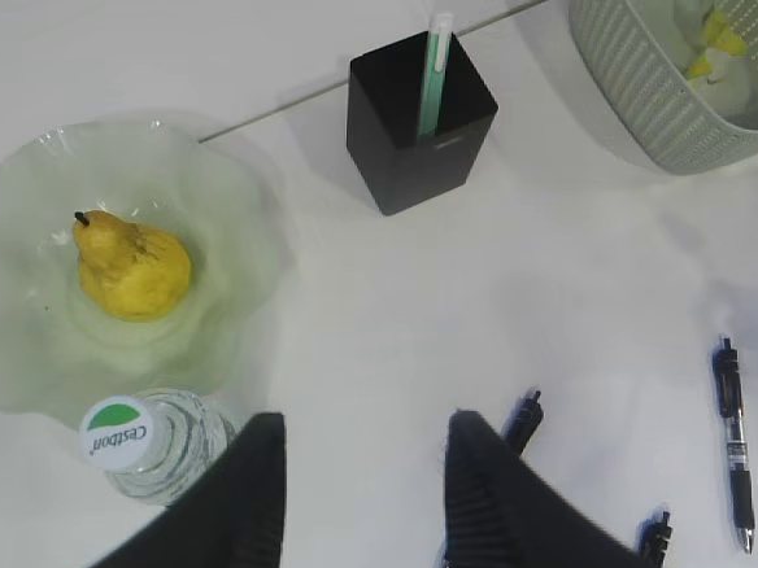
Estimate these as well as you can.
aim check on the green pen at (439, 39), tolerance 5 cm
No.
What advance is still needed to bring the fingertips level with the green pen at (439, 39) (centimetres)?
35.1
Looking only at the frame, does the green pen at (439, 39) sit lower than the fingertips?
No.
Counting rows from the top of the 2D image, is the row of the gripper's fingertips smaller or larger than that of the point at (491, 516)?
Smaller.
